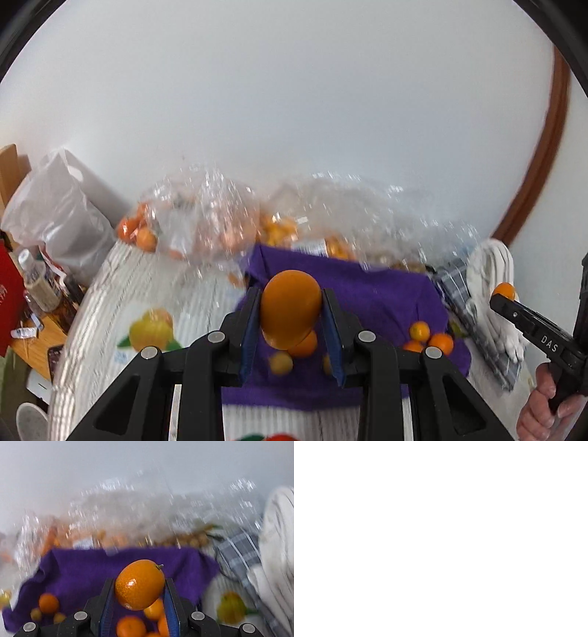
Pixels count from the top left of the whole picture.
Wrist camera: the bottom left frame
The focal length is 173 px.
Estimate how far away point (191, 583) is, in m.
0.257
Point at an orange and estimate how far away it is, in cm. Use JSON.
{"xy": [140, 584], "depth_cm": 10.3}
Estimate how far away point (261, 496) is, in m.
0.353
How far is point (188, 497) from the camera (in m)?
0.299
